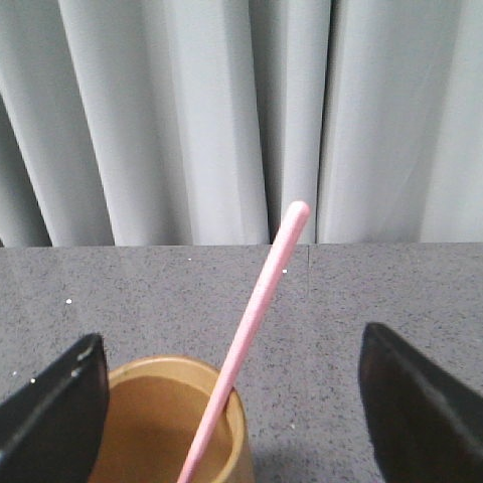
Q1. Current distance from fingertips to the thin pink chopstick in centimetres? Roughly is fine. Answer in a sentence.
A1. The thin pink chopstick is 9 centimetres away.

